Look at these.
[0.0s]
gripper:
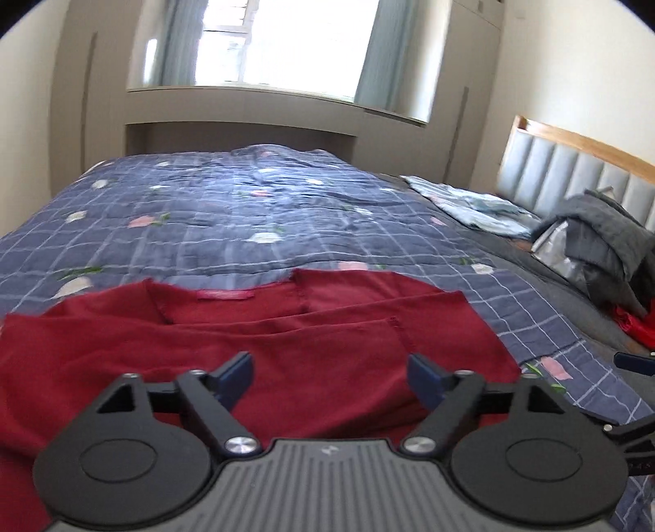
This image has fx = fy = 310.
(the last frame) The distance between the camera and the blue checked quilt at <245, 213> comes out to five hundred forty-six millimetres.
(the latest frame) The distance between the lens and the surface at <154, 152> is one thousand five hundred eighty-one millimetres.
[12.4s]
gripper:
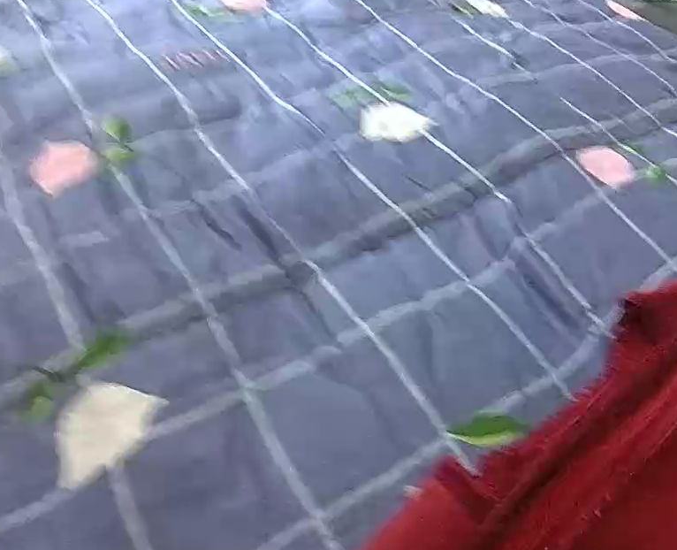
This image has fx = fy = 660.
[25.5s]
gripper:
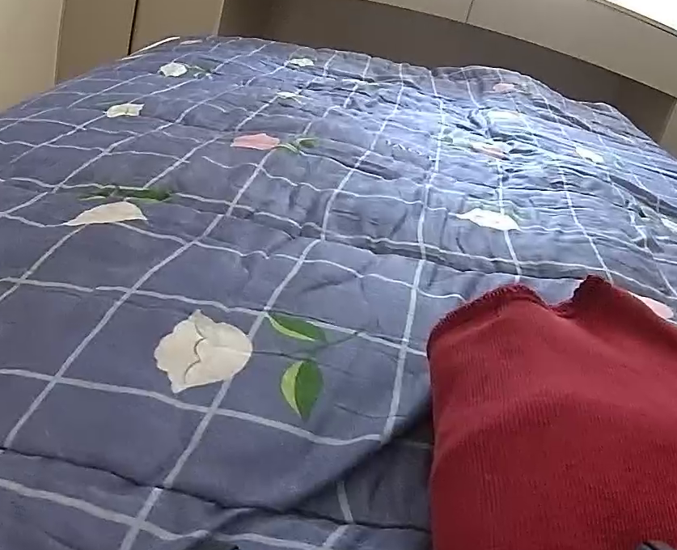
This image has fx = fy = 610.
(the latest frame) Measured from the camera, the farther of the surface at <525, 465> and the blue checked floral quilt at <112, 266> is the blue checked floral quilt at <112, 266>.
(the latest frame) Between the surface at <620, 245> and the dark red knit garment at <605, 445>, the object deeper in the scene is the surface at <620, 245>.
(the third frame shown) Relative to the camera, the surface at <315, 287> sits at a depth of three hundred twenty-two millimetres.
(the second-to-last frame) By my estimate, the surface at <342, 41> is five hundred thirty-nine millimetres from the camera.
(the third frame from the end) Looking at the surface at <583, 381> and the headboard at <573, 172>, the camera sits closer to the surface at <583, 381>.
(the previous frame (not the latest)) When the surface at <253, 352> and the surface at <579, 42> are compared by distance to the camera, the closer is the surface at <253, 352>.
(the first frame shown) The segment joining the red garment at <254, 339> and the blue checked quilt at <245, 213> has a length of three hundred sixty-nine millimetres.
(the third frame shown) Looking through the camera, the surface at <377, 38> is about one thousand eight hundred thirty-five millimetres away.
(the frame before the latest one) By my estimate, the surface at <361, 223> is three hundred seventy-six millimetres from the camera.
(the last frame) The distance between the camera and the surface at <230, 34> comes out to one thousand seven hundred seventy-two millimetres.
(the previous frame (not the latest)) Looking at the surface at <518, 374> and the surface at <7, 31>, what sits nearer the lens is the surface at <518, 374>.
